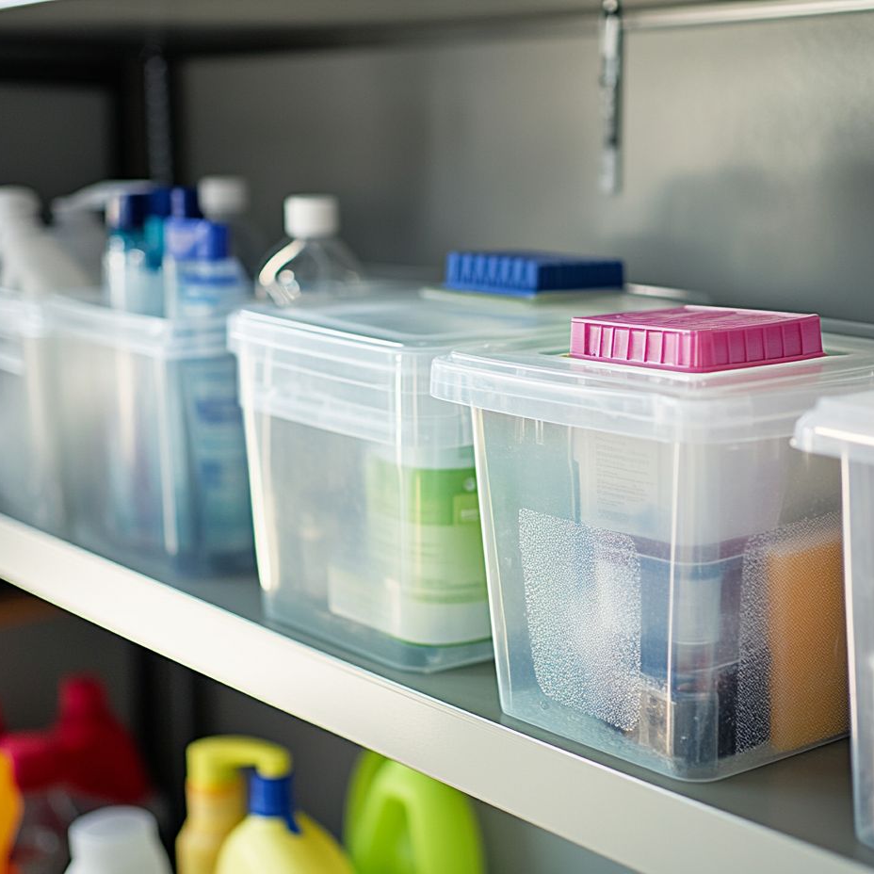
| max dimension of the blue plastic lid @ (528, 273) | 103mm. |
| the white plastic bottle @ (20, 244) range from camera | 1496mm. |
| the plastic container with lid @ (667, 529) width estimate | 217mm. |
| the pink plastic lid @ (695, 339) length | 118mm. |
